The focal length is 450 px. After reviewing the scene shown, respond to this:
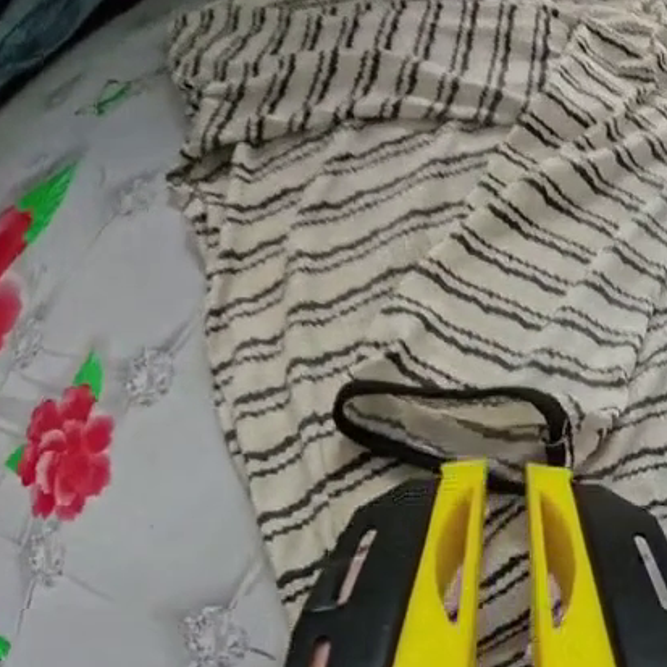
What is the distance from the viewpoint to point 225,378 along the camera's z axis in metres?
0.173

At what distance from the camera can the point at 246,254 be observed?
7.77 inches

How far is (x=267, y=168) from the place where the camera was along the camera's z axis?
0.227 m

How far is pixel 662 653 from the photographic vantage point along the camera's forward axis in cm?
4.5

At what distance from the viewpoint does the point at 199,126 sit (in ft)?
0.788

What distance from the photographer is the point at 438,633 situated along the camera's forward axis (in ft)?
0.210

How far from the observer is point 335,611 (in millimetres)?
73
